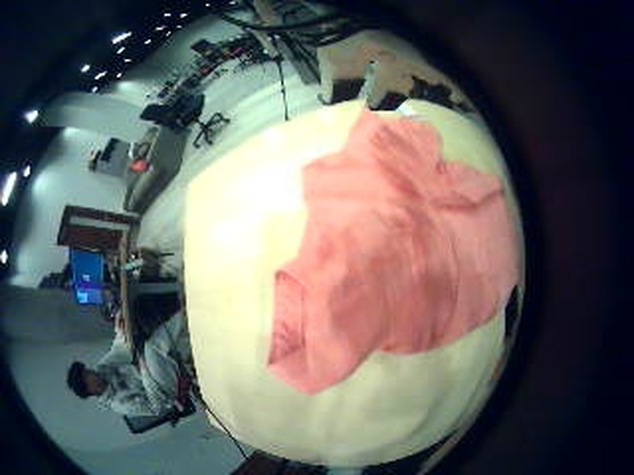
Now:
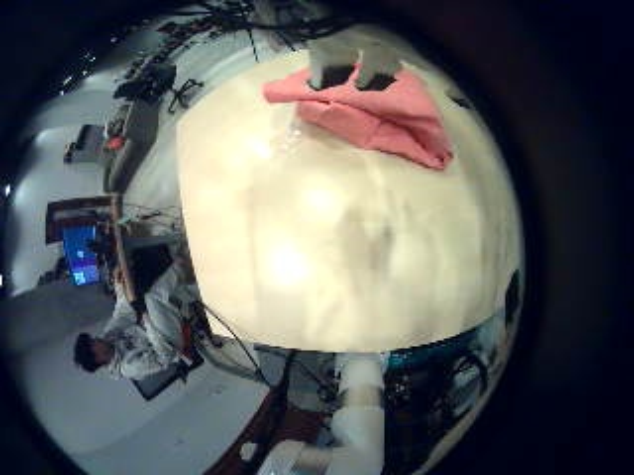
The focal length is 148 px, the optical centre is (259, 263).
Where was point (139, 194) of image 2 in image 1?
[156, 223]
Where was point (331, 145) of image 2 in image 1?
hidden
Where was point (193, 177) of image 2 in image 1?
[199, 277]
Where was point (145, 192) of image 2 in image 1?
[162, 223]
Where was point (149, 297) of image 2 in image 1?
[148, 346]
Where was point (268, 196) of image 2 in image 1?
hidden
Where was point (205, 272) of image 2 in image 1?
[206, 381]
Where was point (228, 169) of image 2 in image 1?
[242, 295]
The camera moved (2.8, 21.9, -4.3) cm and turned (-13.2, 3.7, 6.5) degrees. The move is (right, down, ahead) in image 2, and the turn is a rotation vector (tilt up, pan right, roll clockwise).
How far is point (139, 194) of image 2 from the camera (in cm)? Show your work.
Same point in image 1: (156, 223)
Lens distortion: too large to triangulate
Estimated depth ≈ 211.6 cm
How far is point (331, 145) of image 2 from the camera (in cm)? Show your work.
Same point in image 1: hidden, so can't triangulate
Estimated depth ≈ 19.8 cm
